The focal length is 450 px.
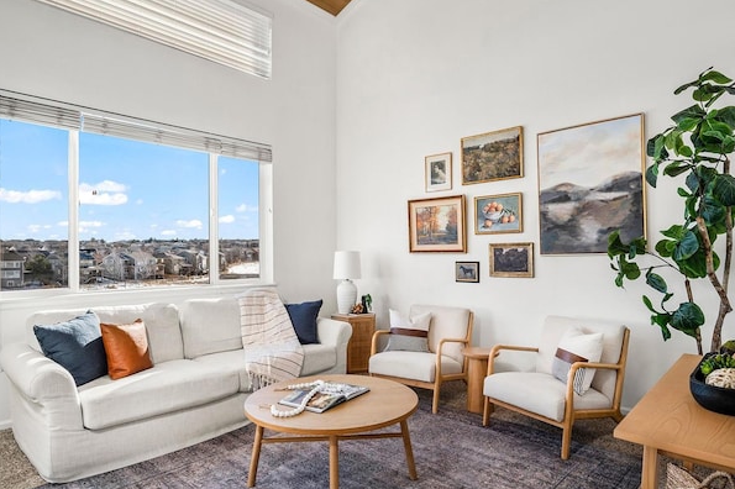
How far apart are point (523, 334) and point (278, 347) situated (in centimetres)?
218

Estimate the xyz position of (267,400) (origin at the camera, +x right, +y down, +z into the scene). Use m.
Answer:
(-0.58, 0.91, 2.59)

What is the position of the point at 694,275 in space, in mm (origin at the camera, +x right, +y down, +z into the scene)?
(2021, 194, 2799)

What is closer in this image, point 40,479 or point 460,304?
point 40,479

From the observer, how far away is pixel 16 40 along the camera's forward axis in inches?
130

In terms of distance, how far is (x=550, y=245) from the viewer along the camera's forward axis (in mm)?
3881

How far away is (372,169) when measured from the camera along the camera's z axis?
17.4ft

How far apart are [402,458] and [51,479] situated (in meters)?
1.98

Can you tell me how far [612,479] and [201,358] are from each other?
9.58 ft

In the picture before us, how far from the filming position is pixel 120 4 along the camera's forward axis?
12.6 ft

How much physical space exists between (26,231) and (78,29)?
168cm

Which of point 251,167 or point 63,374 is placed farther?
point 251,167

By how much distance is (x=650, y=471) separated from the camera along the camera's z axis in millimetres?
1379

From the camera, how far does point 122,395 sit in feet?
8.82

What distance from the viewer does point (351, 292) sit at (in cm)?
494

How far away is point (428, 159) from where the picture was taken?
477 centimetres

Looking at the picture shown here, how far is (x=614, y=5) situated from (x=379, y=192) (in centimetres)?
277

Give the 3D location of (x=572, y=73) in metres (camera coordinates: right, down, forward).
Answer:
(1.72, -1.44, 3.78)

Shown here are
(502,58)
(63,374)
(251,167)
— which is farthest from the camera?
(251,167)

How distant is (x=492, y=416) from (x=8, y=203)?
4058 mm

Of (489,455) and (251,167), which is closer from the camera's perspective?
(489,455)

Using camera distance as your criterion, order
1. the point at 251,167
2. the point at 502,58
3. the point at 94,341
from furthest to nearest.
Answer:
the point at 251,167 → the point at 502,58 → the point at 94,341

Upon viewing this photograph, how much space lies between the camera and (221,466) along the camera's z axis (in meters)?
2.71
